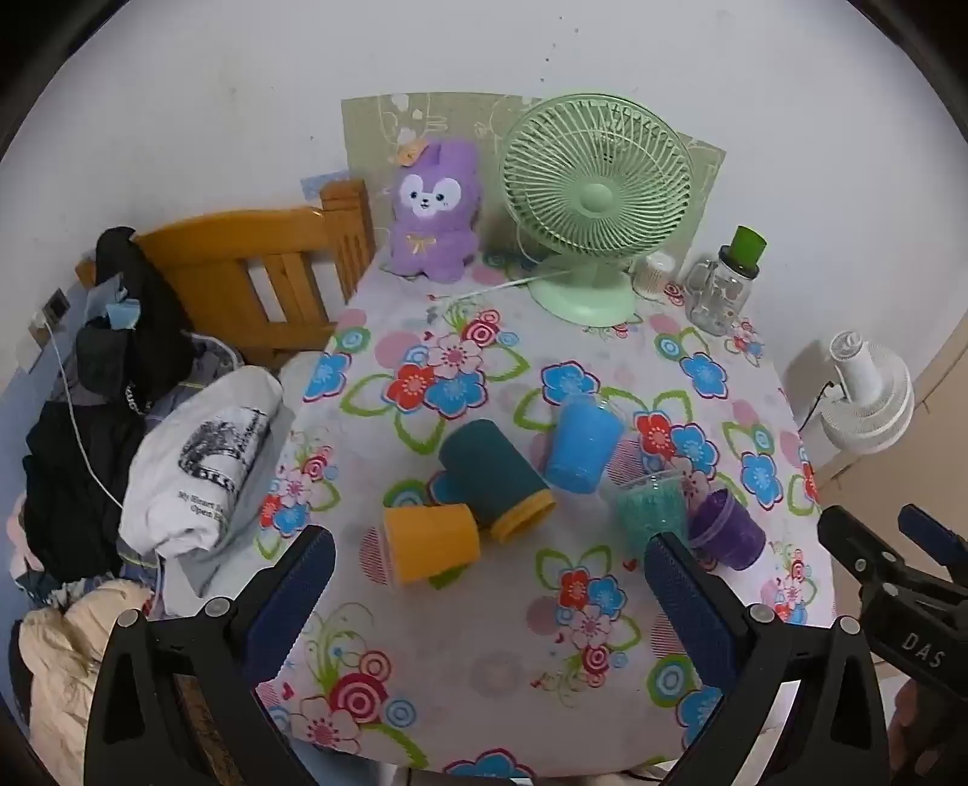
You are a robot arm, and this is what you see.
In this image, would the blue cup located at <590, 429> be right or left of the green lid located at <748, 246>? Answer: Left
On the screen, to get to the green desk fan located at <596, 178>, which vertical direction does the blue cup located at <590, 429> need to take? Answer: Up
Taking the green lid located at <748, 246> as the reference point, is the green desk fan located at <596, 178> to the right or to the left in the picture? Answer: Left
The green lid located at <748, 246> won't move. To reach it, does the blue cup located at <590, 429> go up or down in the image? Answer: Up
